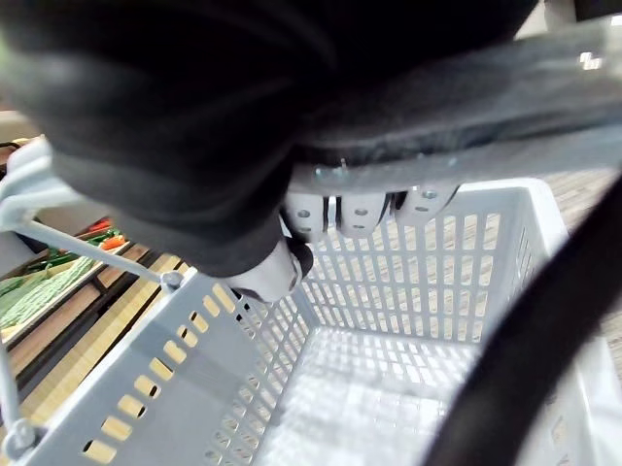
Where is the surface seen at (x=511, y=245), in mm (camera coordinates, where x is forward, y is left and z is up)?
(224, -159, 0)

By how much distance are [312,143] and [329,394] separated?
1.053 feet

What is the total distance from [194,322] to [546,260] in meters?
0.236

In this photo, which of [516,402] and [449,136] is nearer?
[449,136]

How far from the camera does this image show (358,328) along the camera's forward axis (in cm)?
37.2

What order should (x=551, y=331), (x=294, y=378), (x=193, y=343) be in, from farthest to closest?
(x=294, y=378) → (x=193, y=343) → (x=551, y=331)

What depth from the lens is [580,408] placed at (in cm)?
10.5

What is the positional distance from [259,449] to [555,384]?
273 millimetres

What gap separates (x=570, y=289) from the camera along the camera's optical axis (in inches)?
4.61

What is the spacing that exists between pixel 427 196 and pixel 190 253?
0.070m

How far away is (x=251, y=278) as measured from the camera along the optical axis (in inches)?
3.56

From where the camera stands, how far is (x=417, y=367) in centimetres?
31.5

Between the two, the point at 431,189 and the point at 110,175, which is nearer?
the point at 110,175

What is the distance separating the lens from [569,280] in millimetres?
116

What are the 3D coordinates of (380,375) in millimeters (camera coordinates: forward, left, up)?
(322, -85, -144)

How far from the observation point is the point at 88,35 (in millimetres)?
37

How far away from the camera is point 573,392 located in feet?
0.364

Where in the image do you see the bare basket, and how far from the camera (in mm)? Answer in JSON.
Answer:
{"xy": [408, 262], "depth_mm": 280}
